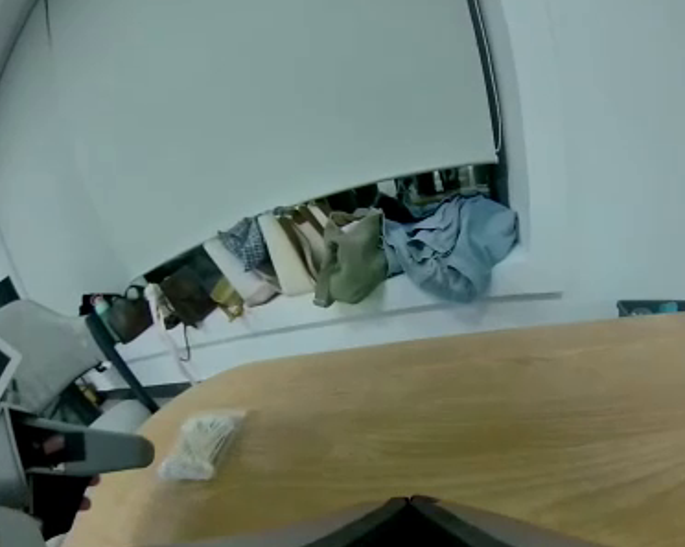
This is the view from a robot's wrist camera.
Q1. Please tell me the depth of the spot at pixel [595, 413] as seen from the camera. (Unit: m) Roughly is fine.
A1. 0.14

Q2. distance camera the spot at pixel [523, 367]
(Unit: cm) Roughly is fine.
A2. 21

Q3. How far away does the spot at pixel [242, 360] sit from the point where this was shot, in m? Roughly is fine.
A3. 1.08

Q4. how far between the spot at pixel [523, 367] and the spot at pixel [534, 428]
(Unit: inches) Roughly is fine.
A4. 3

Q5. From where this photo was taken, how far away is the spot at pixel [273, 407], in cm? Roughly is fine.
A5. 29

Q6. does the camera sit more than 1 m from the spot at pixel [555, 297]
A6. no

